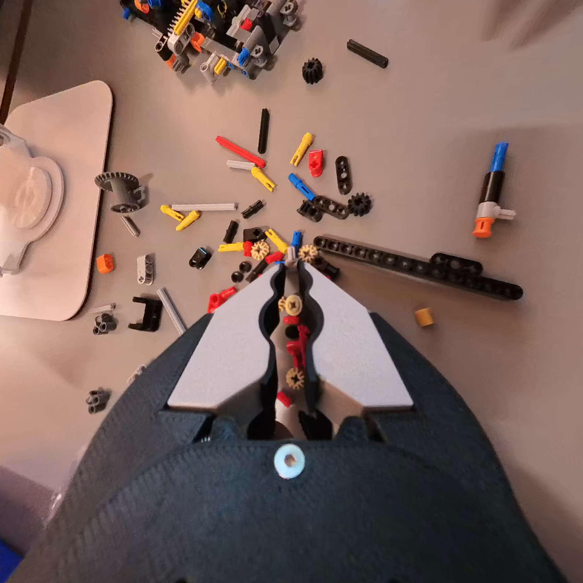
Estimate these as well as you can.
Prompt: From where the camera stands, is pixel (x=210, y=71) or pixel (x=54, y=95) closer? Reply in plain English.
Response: pixel (x=210, y=71)

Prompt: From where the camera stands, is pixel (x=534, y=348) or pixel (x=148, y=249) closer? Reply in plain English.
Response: pixel (x=534, y=348)

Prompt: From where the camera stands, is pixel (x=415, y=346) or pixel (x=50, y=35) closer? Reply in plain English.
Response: pixel (x=415, y=346)

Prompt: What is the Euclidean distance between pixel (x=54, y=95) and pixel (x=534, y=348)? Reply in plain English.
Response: The distance is about 442 millimeters.

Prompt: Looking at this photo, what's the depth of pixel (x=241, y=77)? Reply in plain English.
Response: Estimated at 184 millimeters.

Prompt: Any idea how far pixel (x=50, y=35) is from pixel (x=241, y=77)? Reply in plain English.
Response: Roughly 271 millimeters.

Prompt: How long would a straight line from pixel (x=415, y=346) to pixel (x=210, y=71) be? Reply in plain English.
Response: It's about 238 millimeters.

